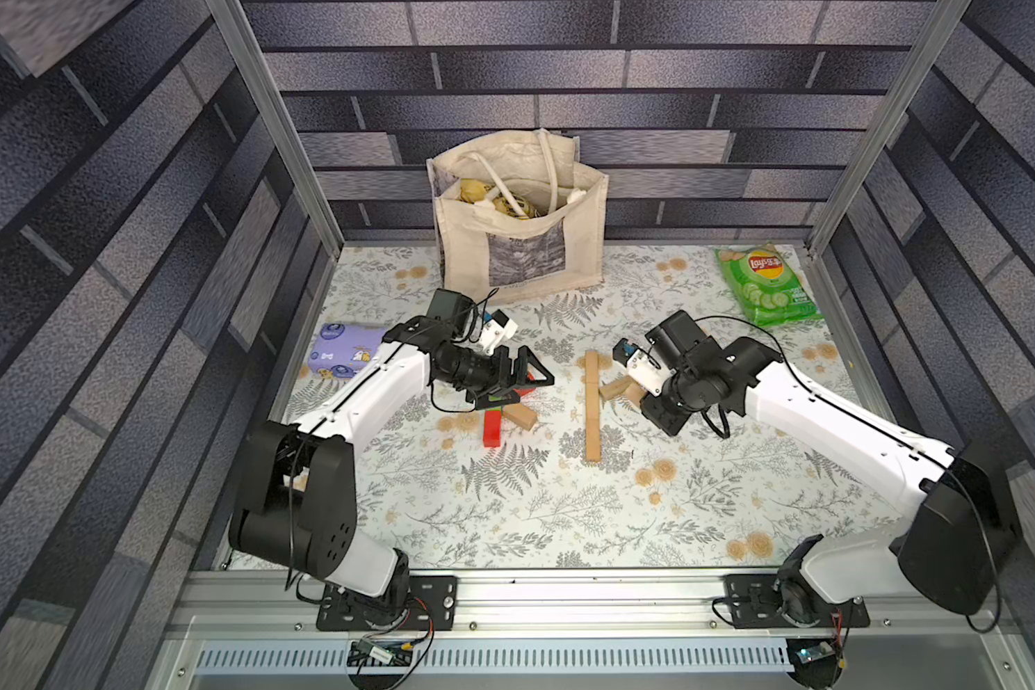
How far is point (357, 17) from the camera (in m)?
0.867
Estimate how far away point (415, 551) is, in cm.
80.7
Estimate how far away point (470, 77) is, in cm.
95.4
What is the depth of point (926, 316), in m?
0.905
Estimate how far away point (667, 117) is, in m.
1.027
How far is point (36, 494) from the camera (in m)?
0.542
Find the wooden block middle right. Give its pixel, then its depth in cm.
(593, 427), 93.2 cm
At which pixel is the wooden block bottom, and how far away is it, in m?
(591, 400), 0.969 m
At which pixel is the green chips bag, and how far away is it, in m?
(762, 281), 1.078 m
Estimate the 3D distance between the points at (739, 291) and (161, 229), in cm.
103.4
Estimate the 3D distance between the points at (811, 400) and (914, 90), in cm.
75.7
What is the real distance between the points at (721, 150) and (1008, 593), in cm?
88.3
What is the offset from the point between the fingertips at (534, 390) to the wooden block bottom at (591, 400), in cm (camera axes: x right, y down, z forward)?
10.5, 4.8, 13.9
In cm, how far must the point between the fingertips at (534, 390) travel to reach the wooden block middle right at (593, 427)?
17.2
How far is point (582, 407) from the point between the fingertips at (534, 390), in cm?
16.7
